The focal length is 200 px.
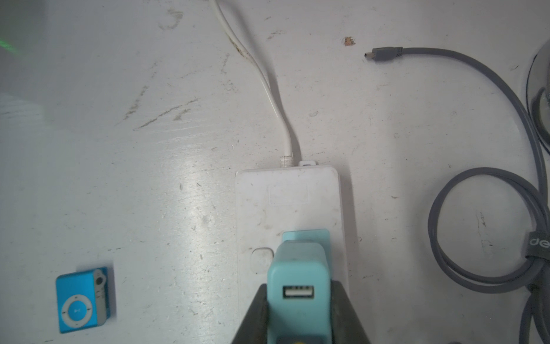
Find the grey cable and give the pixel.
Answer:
(488, 72)

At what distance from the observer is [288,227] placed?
143 millimetres

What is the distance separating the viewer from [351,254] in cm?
16.4

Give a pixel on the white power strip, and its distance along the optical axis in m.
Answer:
(287, 199), 0.147 m

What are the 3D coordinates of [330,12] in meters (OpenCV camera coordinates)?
(0.057, -0.150, 0.205)

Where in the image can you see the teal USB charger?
(298, 272)

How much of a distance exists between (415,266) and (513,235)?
0.321 ft

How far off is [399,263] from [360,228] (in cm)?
4.3

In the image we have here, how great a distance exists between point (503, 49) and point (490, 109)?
0.218 feet

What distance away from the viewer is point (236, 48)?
20.0cm

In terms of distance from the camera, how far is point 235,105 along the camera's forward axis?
0.190m

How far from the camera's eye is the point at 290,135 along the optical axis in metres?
0.183

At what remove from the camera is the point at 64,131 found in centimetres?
18.9

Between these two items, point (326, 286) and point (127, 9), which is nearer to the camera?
point (326, 286)

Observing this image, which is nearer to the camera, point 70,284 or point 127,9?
point 70,284

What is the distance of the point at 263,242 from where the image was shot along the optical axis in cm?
14.3

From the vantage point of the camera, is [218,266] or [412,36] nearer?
[218,266]

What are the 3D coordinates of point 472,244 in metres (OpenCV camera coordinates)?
(0.176, 0.060, 0.164)

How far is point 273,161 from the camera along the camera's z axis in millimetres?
179

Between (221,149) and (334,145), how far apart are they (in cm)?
10.2
